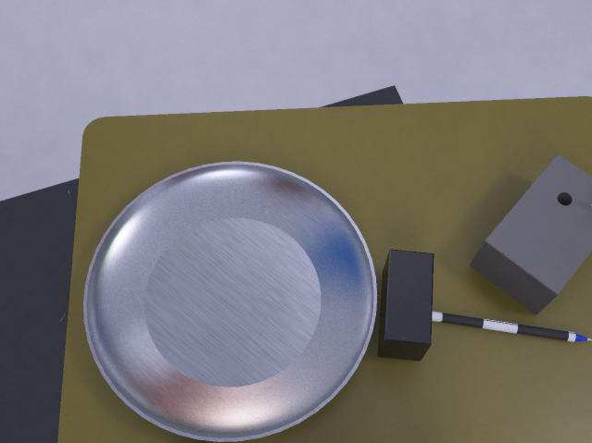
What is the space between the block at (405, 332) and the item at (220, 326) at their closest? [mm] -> 5 mm
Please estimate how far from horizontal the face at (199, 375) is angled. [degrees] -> 0°
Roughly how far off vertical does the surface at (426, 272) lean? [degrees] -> 90°
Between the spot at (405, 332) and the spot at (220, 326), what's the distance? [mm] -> 138 mm
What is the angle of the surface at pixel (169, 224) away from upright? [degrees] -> 70°
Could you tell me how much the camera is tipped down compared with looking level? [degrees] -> 66°
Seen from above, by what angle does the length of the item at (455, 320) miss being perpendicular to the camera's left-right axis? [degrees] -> 81°
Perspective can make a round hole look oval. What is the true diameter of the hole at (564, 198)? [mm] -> 11 mm
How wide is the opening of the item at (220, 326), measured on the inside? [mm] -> 208 mm
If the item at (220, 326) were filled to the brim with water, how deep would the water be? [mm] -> 19 mm
